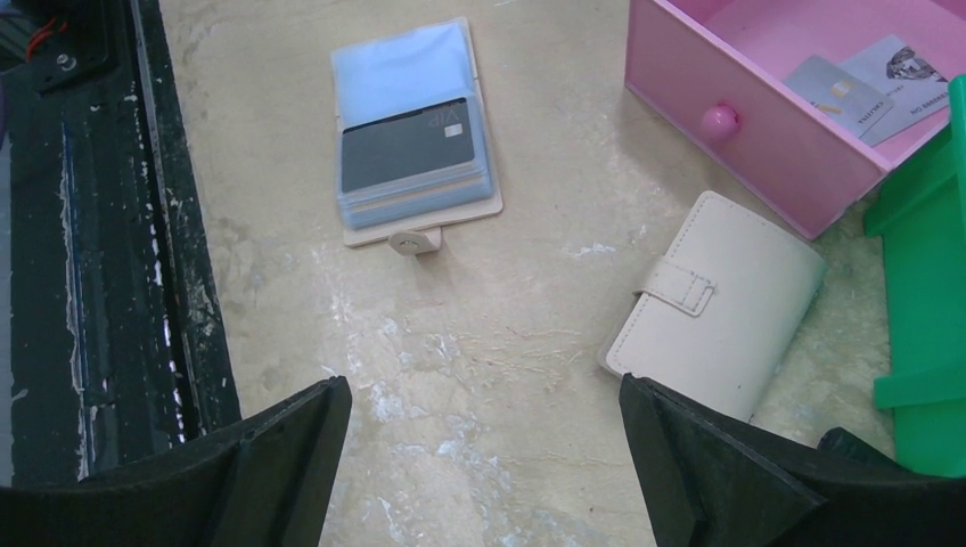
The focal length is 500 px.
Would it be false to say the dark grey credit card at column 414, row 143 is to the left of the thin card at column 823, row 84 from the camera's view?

no

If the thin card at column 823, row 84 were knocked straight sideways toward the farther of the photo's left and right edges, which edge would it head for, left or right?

left

